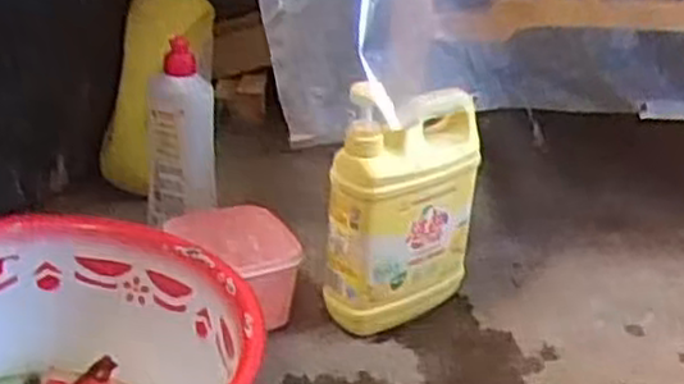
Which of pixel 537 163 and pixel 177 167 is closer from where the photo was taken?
pixel 177 167

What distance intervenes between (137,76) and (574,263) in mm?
498

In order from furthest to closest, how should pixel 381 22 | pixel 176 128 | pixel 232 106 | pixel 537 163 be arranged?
pixel 232 106 → pixel 537 163 → pixel 176 128 → pixel 381 22

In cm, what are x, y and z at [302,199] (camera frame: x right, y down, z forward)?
(-5.0, 0.9, 121.3)

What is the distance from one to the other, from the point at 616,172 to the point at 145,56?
1.961 feet

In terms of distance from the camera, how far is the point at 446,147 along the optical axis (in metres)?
0.85

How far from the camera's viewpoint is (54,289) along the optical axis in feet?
2.74

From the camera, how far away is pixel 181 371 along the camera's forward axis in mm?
775

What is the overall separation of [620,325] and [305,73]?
41.0 cm

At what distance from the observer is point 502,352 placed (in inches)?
34.50

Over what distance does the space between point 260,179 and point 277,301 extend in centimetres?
40.9

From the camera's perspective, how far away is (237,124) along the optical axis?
4.078 ft

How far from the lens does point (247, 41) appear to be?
1.49 meters

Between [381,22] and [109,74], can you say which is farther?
[109,74]

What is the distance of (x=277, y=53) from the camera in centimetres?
75.3

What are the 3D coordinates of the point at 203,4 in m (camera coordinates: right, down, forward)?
(-0.164, -0.223, 1.127)

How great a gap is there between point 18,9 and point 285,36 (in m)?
0.38

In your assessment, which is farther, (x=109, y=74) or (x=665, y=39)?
(x=109, y=74)

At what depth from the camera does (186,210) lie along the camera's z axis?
3.184ft

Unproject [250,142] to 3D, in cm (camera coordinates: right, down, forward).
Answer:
(-12.0, -6.5, 124.3)

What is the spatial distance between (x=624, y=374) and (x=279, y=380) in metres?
0.31

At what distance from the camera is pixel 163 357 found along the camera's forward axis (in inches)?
31.22

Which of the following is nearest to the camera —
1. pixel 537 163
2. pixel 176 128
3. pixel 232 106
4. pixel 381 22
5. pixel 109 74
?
pixel 381 22
